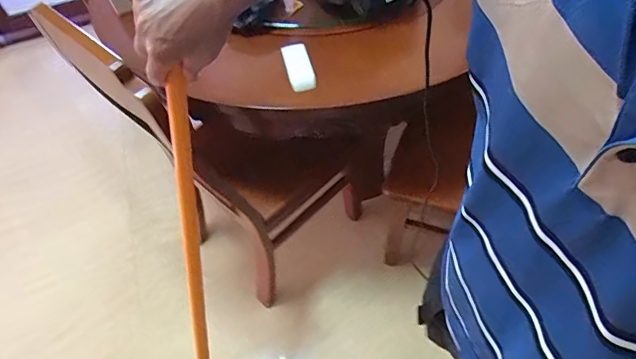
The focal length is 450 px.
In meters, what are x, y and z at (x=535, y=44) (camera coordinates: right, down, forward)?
(0.130, -0.081, 0.270)

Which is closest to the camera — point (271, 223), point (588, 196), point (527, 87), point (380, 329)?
point (588, 196)

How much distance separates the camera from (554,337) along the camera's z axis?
34.2 cm

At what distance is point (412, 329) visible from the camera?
1407 mm

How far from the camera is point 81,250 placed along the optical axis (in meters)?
1.63

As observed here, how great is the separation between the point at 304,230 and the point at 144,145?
0.74 meters

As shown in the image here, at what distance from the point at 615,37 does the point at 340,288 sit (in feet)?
4.39

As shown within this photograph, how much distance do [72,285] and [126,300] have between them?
20.3 cm

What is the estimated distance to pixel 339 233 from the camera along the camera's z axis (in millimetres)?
1548

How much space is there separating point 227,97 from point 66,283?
1003 millimetres

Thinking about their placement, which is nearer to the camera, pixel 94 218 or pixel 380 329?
pixel 380 329

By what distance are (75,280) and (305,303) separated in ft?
2.67

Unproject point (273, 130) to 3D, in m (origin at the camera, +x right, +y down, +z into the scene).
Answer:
(-0.100, -0.110, 1.021)

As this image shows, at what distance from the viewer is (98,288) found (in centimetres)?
155.3

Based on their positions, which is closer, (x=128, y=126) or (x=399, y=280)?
(x=399, y=280)

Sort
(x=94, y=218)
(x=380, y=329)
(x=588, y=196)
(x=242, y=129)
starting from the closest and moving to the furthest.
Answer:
(x=588, y=196) → (x=242, y=129) → (x=380, y=329) → (x=94, y=218)

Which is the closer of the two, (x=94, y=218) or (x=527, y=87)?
(x=527, y=87)

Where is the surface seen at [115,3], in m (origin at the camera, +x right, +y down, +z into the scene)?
(-0.487, -0.423, 1.085)

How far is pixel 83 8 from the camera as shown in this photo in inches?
95.53

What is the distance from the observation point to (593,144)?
9.58 inches

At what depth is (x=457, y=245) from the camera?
1.535ft

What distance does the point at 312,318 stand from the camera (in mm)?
1419

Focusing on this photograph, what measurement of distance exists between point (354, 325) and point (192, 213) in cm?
95.4
